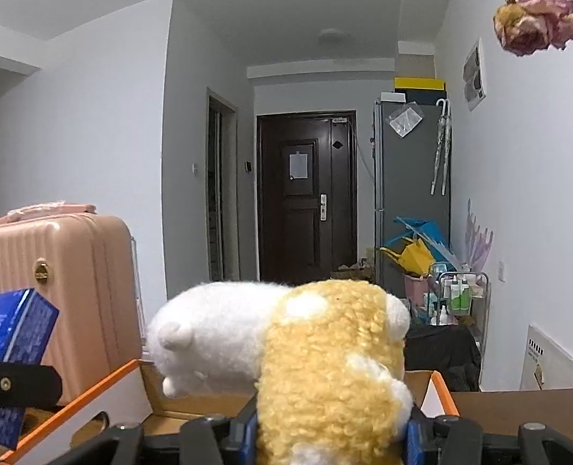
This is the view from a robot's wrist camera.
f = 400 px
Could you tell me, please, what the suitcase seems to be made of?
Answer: It seems to be made of hard plastic.
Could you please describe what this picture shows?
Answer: A fluffy yellow and white item is held up close to the camera in a home with pale walls, with a pink suitcase to the left and a dark door in the background.
Tell me how far it is between the plush at column 324, row 380 and the point at column 53, row 276. Report lengths in m. Answer in JSON.
Answer: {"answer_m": 0.39}
Figure out whether the point at column 224, row 15 or the plush at column 324, row 380 is nearer the camera. Answer in JSON.
Answer: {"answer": "plush at column 324, row 380"}
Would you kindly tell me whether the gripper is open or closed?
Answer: The gripper seems to be closed around something it is holding.
